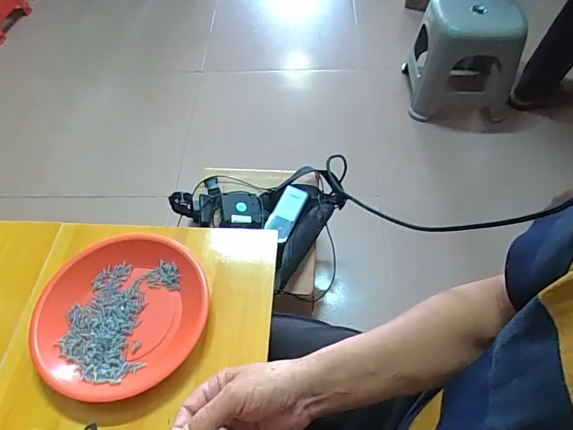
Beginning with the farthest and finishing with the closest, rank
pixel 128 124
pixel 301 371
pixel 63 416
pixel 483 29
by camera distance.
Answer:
pixel 128 124
pixel 483 29
pixel 63 416
pixel 301 371

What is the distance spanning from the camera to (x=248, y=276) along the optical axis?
54.1cm

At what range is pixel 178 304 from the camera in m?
0.509

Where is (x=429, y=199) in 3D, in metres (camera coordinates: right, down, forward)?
(0.510, -0.055, 1.507)

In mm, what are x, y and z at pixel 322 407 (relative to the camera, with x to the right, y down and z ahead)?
(33, 174, 383)

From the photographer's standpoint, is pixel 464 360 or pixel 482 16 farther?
pixel 482 16

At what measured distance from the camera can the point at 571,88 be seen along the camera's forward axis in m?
1.447

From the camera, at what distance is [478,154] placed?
1516 millimetres

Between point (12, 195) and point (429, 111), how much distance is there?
1.407 metres

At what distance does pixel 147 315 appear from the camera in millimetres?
501

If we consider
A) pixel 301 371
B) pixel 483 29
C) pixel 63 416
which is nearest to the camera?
pixel 301 371

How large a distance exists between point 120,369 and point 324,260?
71.1 centimetres

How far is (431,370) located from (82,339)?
37.8 centimetres

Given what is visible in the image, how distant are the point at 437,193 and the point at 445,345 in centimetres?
117.5

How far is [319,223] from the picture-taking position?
0.889m

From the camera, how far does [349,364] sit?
1.287 ft

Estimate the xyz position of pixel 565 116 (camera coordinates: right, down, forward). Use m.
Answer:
(0.980, -0.346, 1.486)

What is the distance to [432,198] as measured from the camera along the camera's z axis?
1.512m

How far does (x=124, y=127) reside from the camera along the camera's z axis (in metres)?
1.561

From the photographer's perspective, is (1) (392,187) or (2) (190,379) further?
(1) (392,187)

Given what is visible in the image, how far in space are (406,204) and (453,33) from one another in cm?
57.4

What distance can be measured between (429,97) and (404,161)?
228mm

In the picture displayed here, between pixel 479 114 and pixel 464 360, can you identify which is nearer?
pixel 464 360
